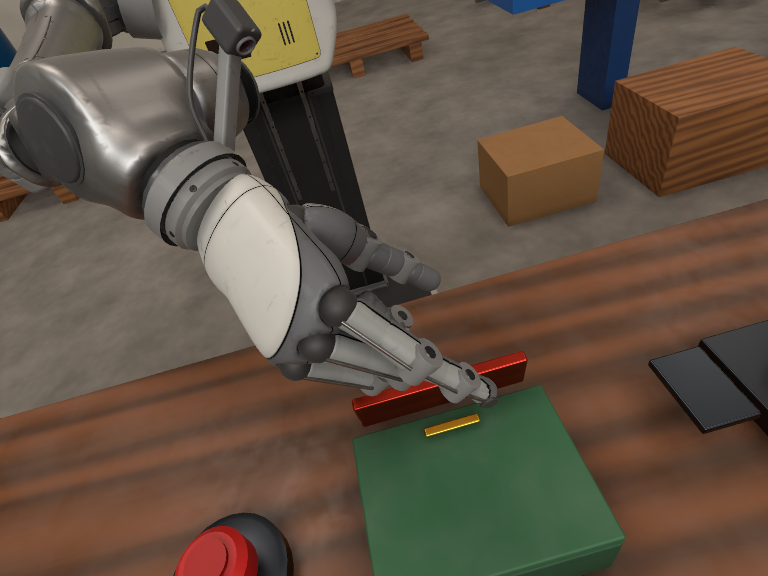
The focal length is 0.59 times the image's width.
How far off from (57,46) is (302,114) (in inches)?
21.99

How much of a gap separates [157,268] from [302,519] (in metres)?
2.188

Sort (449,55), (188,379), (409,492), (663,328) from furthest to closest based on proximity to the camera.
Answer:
(449,55)
(188,379)
(663,328)
(409,492)

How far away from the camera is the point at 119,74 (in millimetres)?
246

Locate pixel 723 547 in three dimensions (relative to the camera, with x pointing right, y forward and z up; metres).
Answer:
(0.238, 0.320, -0.182)

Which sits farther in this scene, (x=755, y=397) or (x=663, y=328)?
(x=663, y=328)

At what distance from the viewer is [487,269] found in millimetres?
1818

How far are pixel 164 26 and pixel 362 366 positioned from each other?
807mm

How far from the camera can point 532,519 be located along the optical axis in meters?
0.300

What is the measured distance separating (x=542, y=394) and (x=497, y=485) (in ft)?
0.273

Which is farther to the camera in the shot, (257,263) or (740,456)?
(740,456)

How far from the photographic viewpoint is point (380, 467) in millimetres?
347

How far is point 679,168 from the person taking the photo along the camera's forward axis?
1.838 metres

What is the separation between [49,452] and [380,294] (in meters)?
1.045

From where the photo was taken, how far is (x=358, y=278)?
1.453 m

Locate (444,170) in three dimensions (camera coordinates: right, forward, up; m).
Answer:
(0.318, 2.403, 0.618)

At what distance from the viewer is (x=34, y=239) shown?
9.061 ft

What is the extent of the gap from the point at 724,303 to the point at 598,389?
169 millimetres

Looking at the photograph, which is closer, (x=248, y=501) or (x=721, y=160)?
(x=248, y=501)

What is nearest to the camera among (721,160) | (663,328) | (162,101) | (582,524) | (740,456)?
(162,101)

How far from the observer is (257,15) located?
30.13 inches

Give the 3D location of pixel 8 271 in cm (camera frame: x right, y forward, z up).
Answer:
(-209.5, 255.1, 9.2)

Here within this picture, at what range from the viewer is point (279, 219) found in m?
0.227
